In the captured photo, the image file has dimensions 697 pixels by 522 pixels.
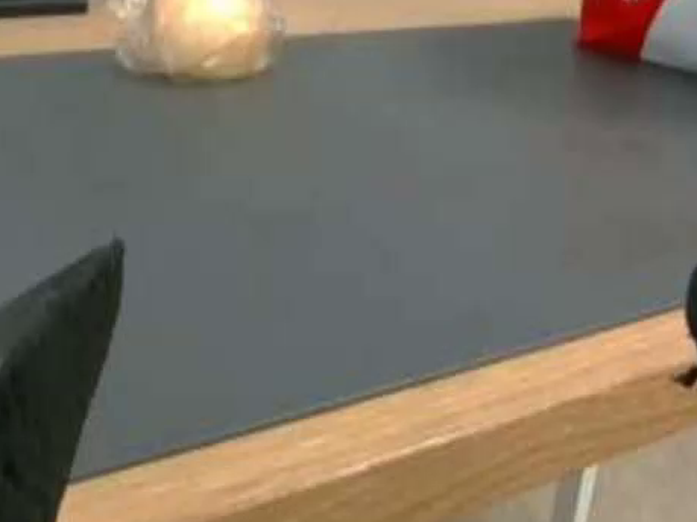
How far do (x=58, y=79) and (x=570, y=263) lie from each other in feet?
1.097

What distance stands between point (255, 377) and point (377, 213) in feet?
0.367

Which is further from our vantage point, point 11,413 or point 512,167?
point 512,167

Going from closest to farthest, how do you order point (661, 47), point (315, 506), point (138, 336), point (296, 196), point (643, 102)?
1. point (315, 506)
2. point (138, 336)
3. point (296, 196)
4. point (643, 102)
5. point (661, 47)

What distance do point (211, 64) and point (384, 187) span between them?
16.6cm

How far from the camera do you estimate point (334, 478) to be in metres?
0.188

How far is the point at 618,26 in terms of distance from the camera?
22.11 inches

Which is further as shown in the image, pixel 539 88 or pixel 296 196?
pixel 539 88

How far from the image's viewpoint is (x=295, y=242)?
291mm

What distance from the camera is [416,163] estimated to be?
0.363 meters

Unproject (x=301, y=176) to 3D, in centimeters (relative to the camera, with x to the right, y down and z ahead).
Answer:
(-2.2, -2.9, 34.7)

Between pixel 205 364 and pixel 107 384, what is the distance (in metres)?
0.029

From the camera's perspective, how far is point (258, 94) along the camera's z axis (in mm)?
448

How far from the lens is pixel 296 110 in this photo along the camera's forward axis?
1.406 feet

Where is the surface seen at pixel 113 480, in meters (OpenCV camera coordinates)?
(-0.059, 0.041, 0.182)

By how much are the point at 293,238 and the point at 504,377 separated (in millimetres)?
103

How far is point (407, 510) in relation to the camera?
0.657 ft

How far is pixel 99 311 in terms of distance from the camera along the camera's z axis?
0.394 feet

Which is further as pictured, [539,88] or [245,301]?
[539,88]

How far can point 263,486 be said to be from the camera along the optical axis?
7.21 inches

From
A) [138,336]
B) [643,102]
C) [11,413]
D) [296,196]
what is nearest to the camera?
[11,413]

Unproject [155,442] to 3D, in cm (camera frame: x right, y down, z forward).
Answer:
(-5.1, 3.6, 19.4)
